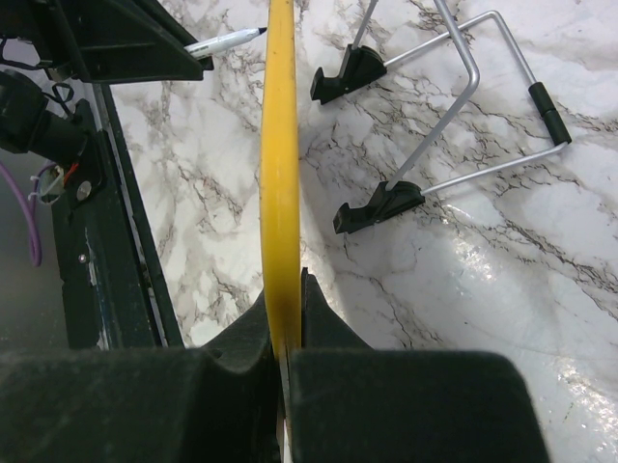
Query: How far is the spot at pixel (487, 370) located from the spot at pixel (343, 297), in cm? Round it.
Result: 28 cm
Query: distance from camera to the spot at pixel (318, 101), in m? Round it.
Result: 0.39 m
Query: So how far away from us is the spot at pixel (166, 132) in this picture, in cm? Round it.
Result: 49 cm
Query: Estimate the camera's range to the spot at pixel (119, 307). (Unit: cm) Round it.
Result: 43 cm
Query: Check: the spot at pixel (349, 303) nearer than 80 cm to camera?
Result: yes
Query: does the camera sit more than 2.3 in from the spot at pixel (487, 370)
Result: no
